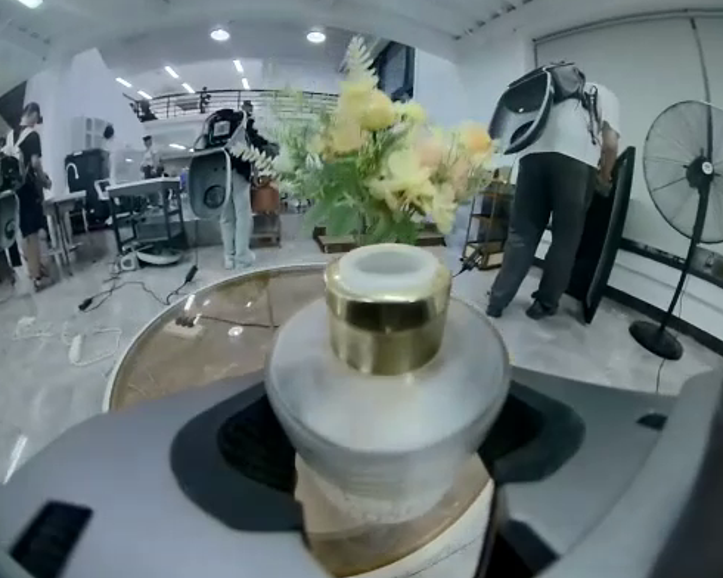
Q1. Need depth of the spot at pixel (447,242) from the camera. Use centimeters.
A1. The camera is 240.4 cm from the spot at pixel (447,242).

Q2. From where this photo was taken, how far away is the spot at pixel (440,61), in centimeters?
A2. It's roughly 223.1 cm from the lens.

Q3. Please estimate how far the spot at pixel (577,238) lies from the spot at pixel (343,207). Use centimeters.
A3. My estimate is 124.2 cm.

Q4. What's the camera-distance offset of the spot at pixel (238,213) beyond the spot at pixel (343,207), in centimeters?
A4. 129.0 cm, approximately.

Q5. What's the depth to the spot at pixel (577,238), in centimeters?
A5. It's roughly 79.2 cm from the lens.

